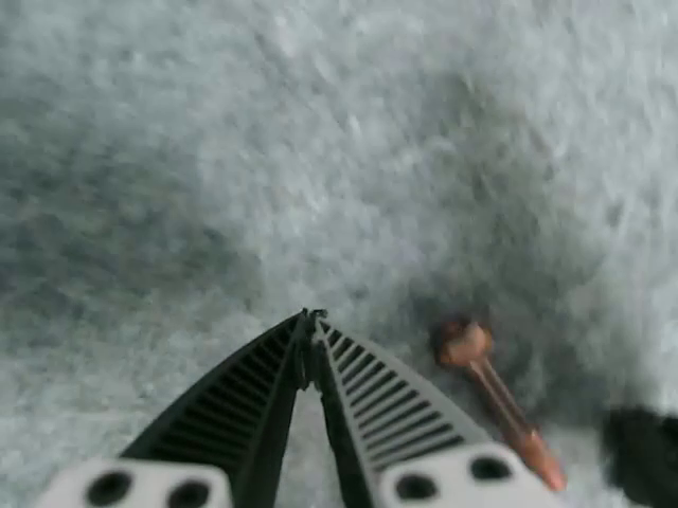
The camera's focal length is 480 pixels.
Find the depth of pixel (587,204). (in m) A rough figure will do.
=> I'd estimate 0.18 m.
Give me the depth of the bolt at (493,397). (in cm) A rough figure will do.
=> 16 cm or so.
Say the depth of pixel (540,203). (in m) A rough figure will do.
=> Around 0.18 m.
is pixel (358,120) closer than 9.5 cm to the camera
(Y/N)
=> N.
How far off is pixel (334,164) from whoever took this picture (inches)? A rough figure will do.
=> Roughly 6 in.
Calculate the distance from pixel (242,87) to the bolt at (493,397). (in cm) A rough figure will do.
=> Approximately 13 cm.
